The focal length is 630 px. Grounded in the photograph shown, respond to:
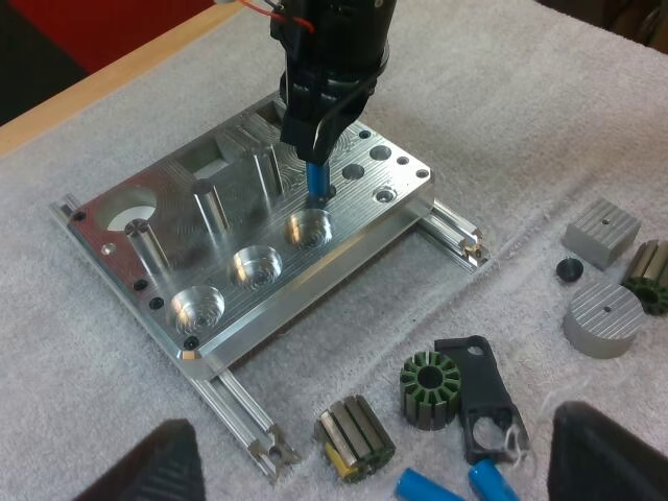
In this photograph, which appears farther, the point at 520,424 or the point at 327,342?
the point at 327,342

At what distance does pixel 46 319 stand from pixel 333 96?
31.1 centimetres

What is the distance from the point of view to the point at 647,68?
653 mm

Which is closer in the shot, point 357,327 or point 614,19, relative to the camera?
point 357,327

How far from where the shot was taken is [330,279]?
0.484m

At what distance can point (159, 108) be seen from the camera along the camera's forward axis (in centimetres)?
68.0

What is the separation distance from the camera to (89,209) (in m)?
0.515

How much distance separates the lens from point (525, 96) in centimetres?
64.3

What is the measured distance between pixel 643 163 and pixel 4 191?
1.970 feet

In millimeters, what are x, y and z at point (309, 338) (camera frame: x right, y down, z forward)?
(-29, 59, 492)

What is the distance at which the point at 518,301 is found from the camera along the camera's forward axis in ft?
1.631

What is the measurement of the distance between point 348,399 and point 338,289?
0.391 ft

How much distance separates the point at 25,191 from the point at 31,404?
0.237m

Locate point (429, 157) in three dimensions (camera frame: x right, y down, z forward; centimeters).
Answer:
(7.8, -10.0, 60.2)

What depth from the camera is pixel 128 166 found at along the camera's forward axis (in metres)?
0.629

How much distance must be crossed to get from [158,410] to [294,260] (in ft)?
0.485

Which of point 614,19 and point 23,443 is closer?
point 23,443

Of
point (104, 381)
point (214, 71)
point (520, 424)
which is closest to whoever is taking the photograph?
point (520, 424)

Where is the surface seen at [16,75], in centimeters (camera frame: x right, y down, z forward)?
(-50.6, -28.6, 97.9)

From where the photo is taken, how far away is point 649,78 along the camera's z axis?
644 mm

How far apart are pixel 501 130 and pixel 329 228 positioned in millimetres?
232

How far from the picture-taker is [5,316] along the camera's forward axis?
0.529 m

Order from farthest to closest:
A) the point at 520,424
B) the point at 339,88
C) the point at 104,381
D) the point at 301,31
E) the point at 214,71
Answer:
the point at 214,71
the point at 104,381
the point at 520,424
the point at 339,88
the point at 301,31
